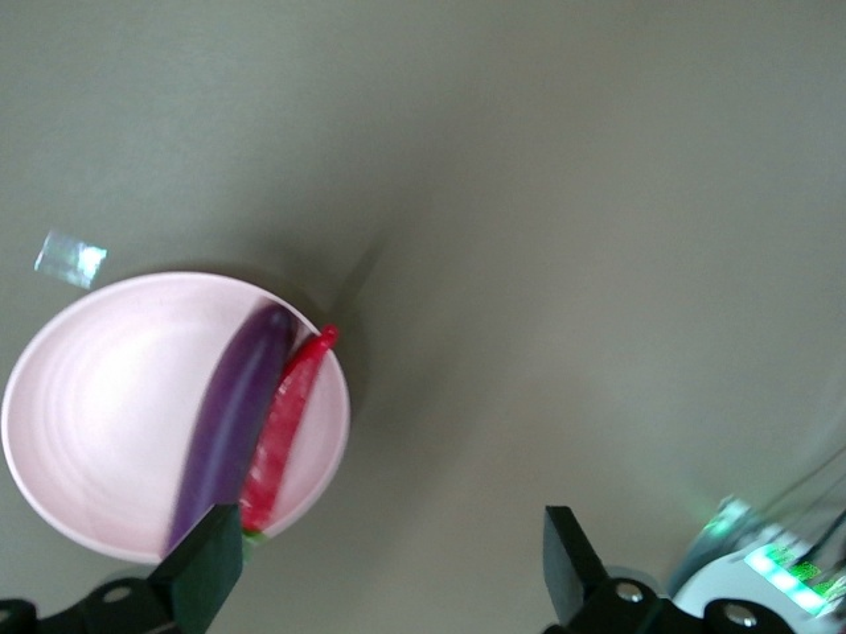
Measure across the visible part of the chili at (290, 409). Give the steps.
Physical size ≈ 14.8 cm
Opposite edges: (246, 532), (317, 334)
Size in the image = sqrt((317 - 246)^2 + (532 - 334)^2) = 210 px
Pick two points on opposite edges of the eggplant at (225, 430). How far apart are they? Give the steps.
Physical size ≈ 3.8 cm
Opposite edges: (198, 421), (256, 441)
Size in the image = sqrt((256 - 198)^2 + (441 - 421)^2) = 61 px
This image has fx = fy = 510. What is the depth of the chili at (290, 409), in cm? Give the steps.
Distance from the camera = focal length * physical size / size in the image = 510 * 14.8 / 210 = 35.9 cm
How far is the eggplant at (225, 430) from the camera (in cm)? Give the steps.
Distance from the camera = focal length * physical size / size in the image = 510 * 3.8 / 61 = 31.8 cm
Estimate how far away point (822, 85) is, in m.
0.45
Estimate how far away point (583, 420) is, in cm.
45.8
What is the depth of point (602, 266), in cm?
42.3
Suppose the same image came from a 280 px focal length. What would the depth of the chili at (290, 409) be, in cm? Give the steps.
Distance from the camera = focal length * physical size / size in the image = 280 * 14.8 / 210 = 19.7 cm
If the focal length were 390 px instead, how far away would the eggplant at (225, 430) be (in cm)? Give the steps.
Distance from the camera = focal length * physical size / size in the image = 390 * 3.8 / 61 = 24.3 cm
